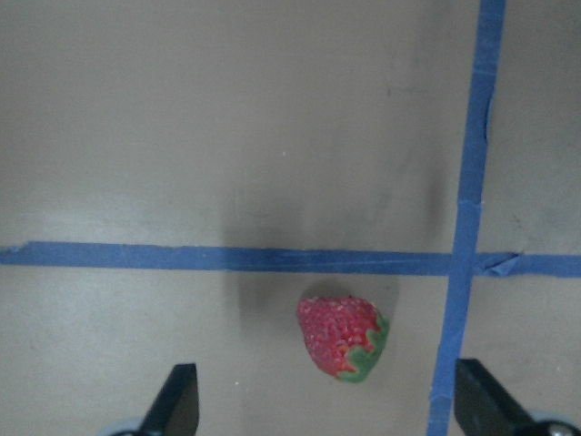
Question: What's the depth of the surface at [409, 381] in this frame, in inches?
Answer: 7.3in.

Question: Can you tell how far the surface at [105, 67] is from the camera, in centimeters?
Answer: 15.2cm.

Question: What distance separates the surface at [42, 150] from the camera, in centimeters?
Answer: 15.6cm.

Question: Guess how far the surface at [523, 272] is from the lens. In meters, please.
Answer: 0.178m.

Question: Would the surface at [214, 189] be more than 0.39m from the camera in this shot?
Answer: No.

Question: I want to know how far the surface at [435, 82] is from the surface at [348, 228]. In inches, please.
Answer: 2.6in.

